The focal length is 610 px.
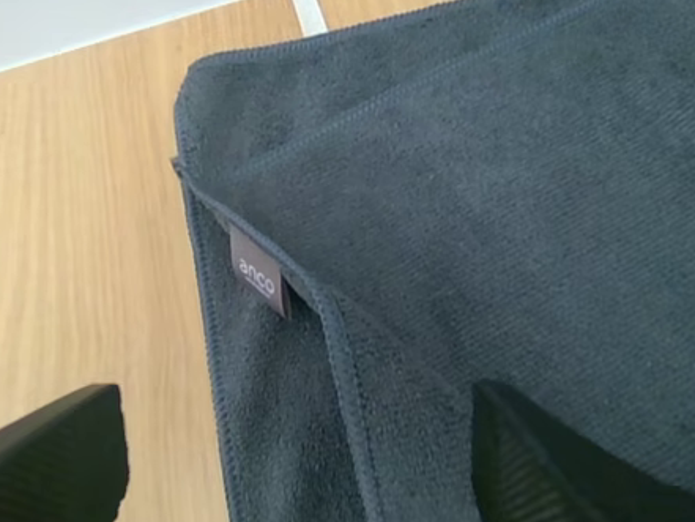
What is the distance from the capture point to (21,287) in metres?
0.24

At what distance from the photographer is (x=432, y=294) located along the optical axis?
0.21m

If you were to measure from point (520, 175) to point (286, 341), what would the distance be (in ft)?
0.34

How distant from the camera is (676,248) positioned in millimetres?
204

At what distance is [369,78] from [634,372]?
15.0cm

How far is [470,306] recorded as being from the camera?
0.677ft

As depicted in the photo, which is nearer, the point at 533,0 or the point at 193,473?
the point at 193,473

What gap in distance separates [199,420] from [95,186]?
11.0 cm

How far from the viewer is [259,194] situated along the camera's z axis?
0.23 metres

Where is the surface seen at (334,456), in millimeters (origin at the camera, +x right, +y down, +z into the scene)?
(-4, 62, 196)

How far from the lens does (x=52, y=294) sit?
23.8 centimetres

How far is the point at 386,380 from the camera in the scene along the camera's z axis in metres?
0.17

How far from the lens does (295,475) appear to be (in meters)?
0.20

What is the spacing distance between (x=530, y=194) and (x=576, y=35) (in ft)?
0.25

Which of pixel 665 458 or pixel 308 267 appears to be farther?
pixel 308 267

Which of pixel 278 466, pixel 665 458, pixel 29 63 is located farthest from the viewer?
pixel 29 63

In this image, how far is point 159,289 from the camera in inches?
9.12

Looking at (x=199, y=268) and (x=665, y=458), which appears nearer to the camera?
(x=665, y=458)

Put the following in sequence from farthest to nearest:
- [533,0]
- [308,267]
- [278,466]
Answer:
1. [533,0]
2. [308,267]
3. [278,466]

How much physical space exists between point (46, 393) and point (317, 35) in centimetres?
17.9

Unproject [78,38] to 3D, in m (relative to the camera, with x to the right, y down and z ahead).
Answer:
(-0.125, -0.103, 0.284)

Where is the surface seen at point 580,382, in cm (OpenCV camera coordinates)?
(7.3, 3.8, 19.1)

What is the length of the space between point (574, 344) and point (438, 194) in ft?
0.23
